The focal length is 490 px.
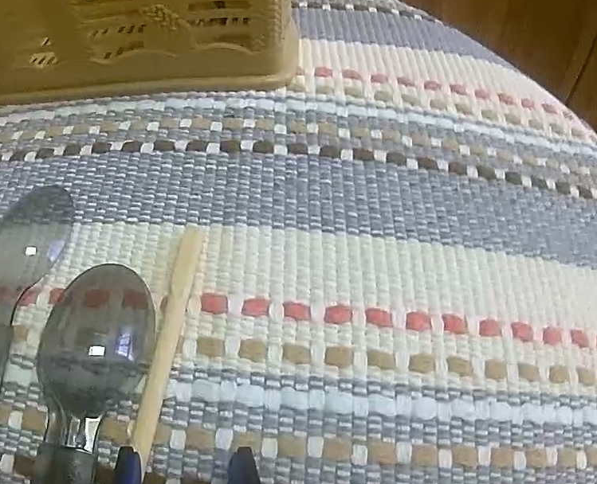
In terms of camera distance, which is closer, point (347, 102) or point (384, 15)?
point (347, 102)

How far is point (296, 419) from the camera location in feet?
0.44

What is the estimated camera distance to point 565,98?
44.3cm

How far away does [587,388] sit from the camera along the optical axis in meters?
0.15

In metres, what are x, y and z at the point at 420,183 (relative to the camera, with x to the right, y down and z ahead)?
(0.048, -0.024, 0.189)

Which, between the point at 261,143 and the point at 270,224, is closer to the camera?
the point at 270,224

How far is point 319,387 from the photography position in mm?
139

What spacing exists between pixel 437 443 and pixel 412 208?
8.5cm

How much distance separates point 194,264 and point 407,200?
0.272 ft

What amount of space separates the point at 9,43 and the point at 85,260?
0.382ft

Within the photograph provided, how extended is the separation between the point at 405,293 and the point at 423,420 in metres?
0.04

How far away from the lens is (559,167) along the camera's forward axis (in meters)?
0.20

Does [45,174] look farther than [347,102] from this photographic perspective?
No

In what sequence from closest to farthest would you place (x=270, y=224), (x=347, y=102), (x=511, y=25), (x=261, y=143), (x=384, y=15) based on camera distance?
(x=270, y=224)
(x=261, y=143)
(x=347, y=102)
(x=384, y=15)
(x=511, y=25)

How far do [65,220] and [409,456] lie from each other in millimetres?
143

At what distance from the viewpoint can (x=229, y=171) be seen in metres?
0.18

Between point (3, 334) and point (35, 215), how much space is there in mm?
51

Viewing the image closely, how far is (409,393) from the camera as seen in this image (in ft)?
0.46

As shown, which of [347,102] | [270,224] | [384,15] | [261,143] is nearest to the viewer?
[270,224]

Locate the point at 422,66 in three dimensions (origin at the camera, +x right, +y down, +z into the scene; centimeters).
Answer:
(6.6, -9.1, 23.7)

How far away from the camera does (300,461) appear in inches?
4.98

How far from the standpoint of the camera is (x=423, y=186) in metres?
0.19

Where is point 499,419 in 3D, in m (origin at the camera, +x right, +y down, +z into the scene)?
(0.066, 0.051, 0.138)
